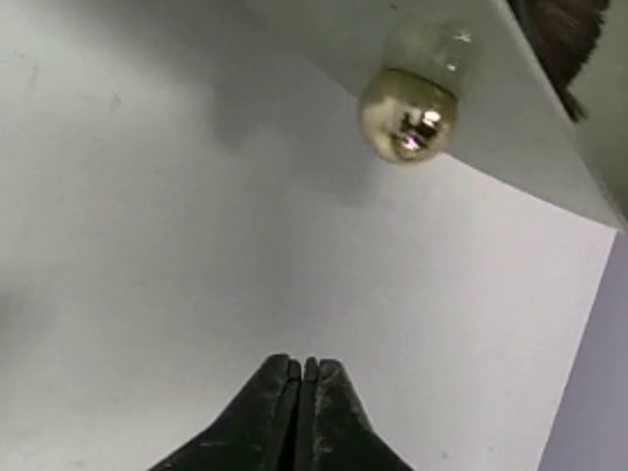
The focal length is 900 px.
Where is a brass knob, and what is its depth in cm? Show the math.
Pixel: (405, 113)
Endpoints: (362, 103), (449, 136)
Size in pixels = sqrt((449 - 362)^2 + (136 - 103)^2) = 93 px
Actual size ≈ 2.1 cm
Distance from the camera = focal length * actual size / size in pixels = 900 * 2.1 / 93 = 20.3 cm
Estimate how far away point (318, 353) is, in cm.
33.2
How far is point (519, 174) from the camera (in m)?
0.248
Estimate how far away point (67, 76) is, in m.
0.191
